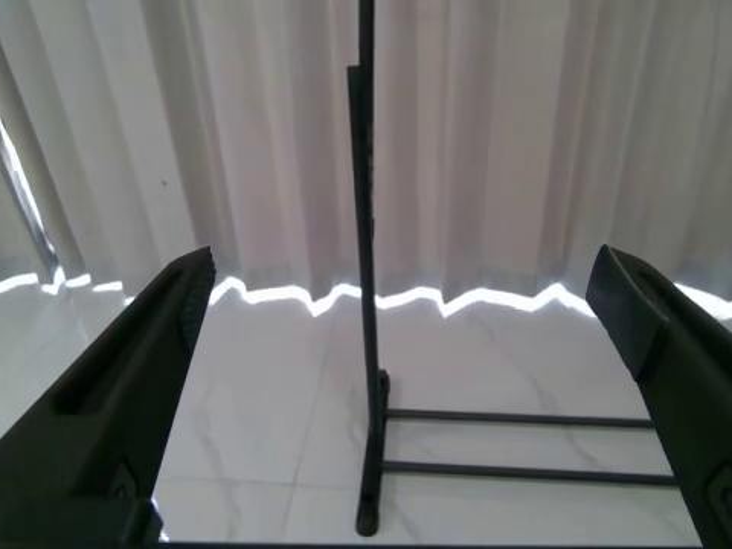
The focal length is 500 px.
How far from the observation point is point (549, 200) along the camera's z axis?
135.6cm

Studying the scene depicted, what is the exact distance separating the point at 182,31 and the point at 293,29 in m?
0.28

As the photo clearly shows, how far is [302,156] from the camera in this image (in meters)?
1.33

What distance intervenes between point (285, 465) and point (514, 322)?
722 mm

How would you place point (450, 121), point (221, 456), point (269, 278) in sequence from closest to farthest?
point (221, 456)
point (450, 121)
point (269, 278)

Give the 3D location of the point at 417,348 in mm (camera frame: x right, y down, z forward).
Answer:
(132, 192, 1297)

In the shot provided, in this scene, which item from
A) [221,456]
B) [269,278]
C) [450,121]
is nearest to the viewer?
[221,456]

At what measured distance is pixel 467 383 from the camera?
3.903 ft

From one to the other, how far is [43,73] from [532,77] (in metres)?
1.24

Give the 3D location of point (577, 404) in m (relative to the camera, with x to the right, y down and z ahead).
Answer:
(0.476, 0.294, 1.122)

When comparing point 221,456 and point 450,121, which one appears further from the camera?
point 450,121

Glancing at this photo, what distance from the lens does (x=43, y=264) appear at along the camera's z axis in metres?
1.56

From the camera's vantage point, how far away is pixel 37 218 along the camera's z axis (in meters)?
1.52

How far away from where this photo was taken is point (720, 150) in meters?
1.26

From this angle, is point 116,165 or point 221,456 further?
point 116,165

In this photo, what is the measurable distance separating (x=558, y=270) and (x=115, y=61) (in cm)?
132.7

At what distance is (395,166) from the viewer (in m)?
1.33

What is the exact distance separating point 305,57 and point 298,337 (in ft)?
2.34

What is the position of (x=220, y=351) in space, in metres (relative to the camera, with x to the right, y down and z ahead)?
(-0.382, 0.201, 1.294)

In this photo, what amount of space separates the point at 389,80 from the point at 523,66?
0.32 metres

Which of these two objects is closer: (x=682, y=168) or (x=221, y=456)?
(x=221, y=456)

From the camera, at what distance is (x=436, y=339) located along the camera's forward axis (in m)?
1.32

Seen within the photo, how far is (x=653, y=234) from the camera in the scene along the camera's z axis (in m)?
1.38
